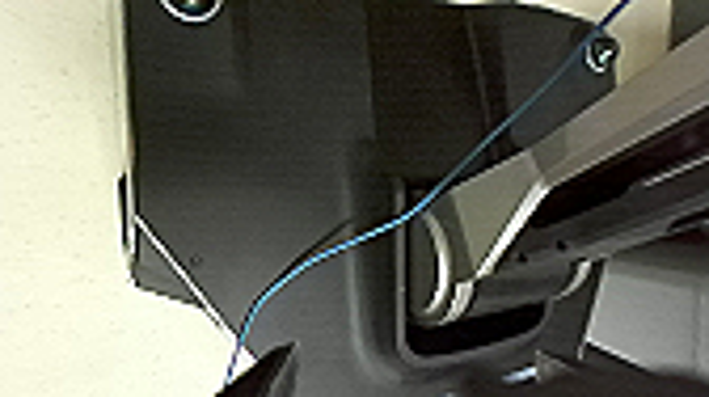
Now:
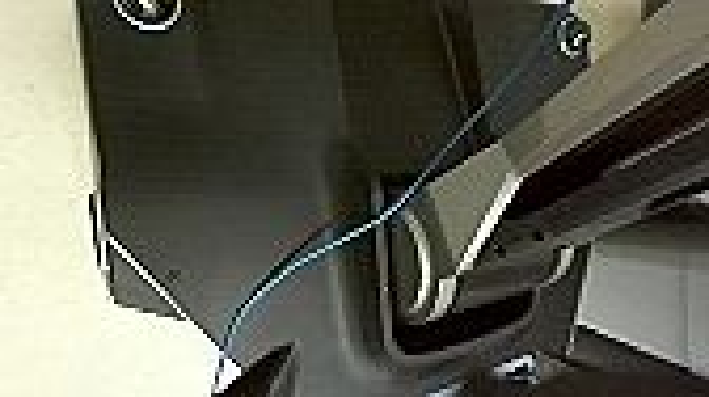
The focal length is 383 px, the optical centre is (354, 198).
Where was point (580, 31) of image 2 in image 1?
[607, 48]
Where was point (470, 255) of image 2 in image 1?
[491, 259]
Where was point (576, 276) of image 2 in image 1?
[588, 291]
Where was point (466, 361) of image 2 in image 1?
[477, 366]
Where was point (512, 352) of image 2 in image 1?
[522, 361]
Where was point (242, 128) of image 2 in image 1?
[271, 122]
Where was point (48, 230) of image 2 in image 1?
[71, 210]
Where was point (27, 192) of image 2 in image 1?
[54, 171]
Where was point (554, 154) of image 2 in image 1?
[585, 165]
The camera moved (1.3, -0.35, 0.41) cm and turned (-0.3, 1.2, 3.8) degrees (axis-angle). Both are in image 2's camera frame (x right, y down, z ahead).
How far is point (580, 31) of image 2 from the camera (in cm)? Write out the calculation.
Same point in image 1: (607, 48)
Lens distortion: small
Without the rotation = (607, 48) rotated by (0.3, -1.2, -3.8) degrees = (586, 32)
Shift in x = 586 - 580 = 6 px, too small to triangulate
Depth by eye ≈ 54.9 cm
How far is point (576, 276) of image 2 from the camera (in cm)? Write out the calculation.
Same point in image 1: (588, 291)
Lens distortion: small
Without the rotation = (588, 291) rotated by (0.3, -1.2, -3.8) degrees = (582, 273)
Shift in x = 582 - 576 = 6 px, too small to triangulate
Depth by eye ≈ 52.2 cm
